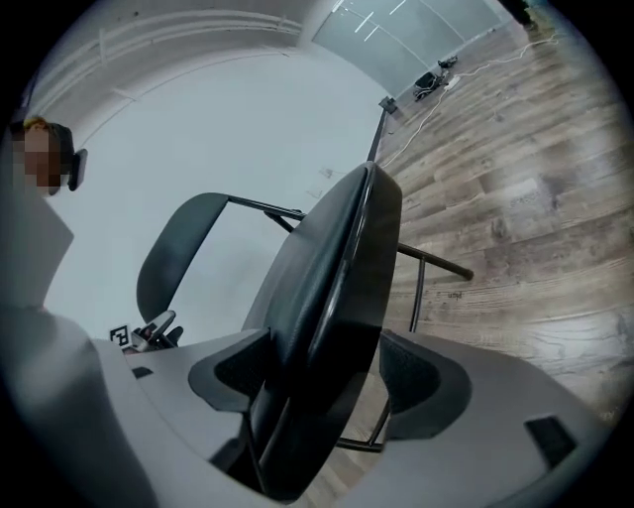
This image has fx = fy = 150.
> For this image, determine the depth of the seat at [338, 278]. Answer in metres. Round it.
Roughly 0.09m
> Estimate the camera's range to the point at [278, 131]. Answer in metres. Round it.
Roughly 0.87m
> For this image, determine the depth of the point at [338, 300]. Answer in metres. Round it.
Roughly 0.08m
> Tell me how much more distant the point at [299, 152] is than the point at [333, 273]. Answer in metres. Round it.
Roughly 0.82m
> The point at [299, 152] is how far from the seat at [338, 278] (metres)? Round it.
Roughly 1.10m
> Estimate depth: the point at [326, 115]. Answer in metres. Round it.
Roughly 1.18m
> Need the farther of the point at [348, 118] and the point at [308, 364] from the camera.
The point at [348, 118]
